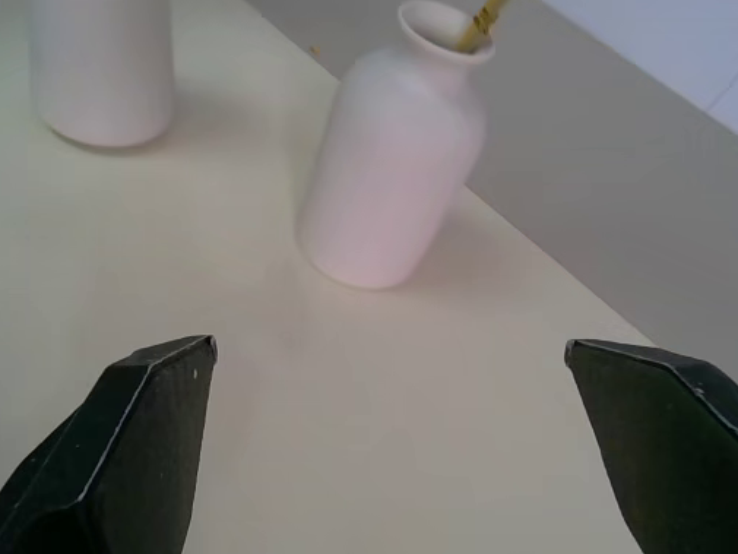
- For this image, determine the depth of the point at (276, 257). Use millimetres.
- Approximately 328 millimetres.
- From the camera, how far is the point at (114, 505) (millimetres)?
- Approximately 60 millimetres.
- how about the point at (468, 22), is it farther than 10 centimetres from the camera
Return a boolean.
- True
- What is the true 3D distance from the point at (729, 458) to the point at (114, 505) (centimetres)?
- Approximately 6.8 centimetres.
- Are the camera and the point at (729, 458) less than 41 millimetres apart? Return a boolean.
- False
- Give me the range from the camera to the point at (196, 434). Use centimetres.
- Approximately 9.2 centimetres.
